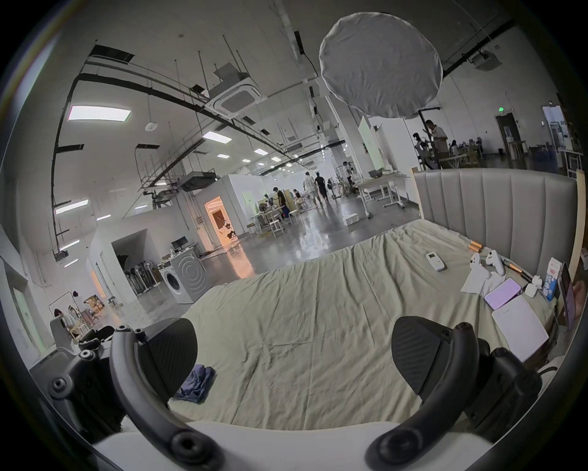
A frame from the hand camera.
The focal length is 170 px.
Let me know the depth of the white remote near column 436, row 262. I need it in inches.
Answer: 23 in
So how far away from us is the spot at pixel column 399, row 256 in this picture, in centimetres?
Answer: 80 cm
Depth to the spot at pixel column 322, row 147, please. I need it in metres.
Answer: 7.17 m
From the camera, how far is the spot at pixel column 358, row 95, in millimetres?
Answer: 929 mm
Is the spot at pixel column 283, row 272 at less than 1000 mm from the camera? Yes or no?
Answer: no
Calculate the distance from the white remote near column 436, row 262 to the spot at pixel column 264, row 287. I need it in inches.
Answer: 40 in
